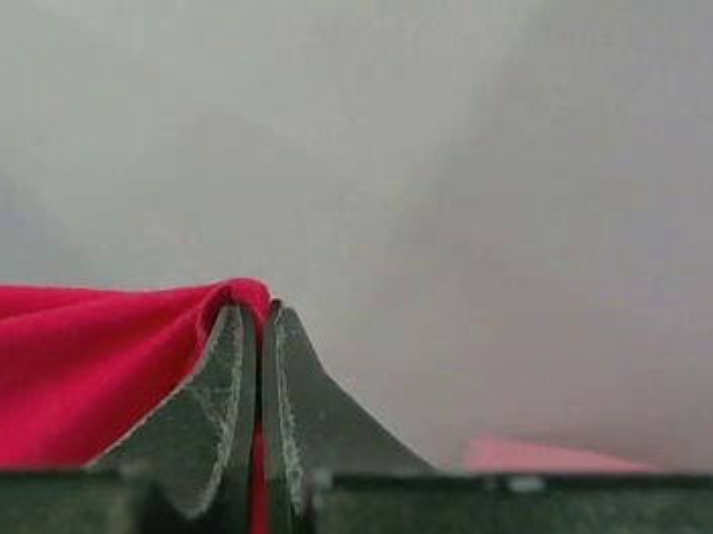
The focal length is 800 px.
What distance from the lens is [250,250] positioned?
2.956 feet

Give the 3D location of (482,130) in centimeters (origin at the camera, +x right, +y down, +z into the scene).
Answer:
(12.5, -13.7, 80.7)

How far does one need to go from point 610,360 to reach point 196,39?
1.829 ft

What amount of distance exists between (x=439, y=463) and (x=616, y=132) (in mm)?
436

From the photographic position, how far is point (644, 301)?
85.4 cm

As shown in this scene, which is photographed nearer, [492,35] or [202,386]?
[202,386]

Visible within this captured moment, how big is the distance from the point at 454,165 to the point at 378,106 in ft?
0.322

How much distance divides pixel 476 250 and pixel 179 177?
1.100 ft

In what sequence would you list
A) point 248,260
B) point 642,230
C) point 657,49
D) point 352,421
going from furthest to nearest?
point 248,260, point 642,230, point 657,49, point 352,421

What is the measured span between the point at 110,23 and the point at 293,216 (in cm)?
28.9

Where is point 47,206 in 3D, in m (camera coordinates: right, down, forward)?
(-0.372, -0.073, 0.920)

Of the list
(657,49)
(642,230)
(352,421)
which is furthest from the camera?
(642,230)

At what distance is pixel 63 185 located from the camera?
0.905 metres

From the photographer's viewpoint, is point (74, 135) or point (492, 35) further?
point (74, 135)

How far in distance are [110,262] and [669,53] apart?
642 mm

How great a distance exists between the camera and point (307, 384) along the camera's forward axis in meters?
0.105

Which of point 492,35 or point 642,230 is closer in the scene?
point 492,35

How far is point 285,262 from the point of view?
0.901 m

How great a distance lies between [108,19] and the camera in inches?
32.10

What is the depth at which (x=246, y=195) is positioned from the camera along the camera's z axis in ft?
2.869

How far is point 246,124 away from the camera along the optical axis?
2.759 ft

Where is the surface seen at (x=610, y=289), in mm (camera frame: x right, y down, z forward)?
(260, 21, 855)

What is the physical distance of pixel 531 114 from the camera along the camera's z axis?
2.603ft
